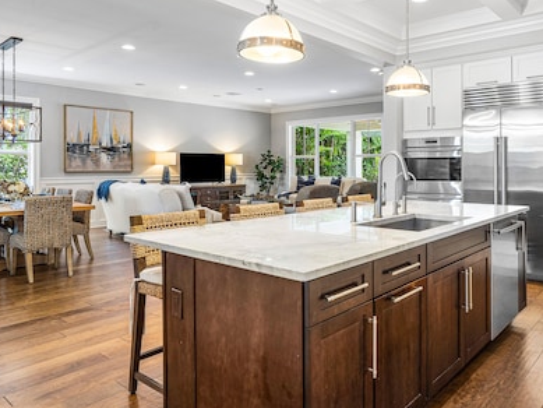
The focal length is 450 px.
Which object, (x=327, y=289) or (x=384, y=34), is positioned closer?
(x=327, y=289)

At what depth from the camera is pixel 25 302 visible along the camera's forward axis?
435cm

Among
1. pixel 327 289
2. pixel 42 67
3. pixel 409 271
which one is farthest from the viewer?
pixel 42 67

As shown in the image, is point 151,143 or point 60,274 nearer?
point 60,274

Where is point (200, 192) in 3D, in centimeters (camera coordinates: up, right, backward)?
(27, -142, -966)

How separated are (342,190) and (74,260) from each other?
4820 millimetres

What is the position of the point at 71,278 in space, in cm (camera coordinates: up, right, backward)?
(-76, -204, -516)

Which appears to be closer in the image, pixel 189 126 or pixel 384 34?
pixel 384 34

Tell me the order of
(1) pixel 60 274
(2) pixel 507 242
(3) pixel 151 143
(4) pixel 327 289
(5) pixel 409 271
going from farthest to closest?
(3) pixel 151 143 > (1) pixel 60 274 > (2) pixel 507 242 > (5) pixel 409 271 > (4) pixel 327 289

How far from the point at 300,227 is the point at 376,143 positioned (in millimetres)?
7610

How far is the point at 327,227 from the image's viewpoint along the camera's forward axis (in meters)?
2.36

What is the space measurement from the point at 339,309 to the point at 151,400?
54.4 inches

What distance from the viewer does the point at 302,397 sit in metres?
1.46

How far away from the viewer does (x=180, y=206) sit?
7.16 m

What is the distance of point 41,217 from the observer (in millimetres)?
5124

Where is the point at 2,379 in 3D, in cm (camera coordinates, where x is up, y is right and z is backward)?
(-96, -146, -282)

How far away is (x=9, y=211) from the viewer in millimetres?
5057

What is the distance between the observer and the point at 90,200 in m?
6.28

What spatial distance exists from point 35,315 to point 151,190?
3.28m

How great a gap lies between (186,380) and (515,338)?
2.23 metres

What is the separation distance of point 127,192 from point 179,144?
3.00 metres

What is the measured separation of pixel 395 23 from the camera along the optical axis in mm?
4635

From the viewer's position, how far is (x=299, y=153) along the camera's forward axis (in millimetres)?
11046
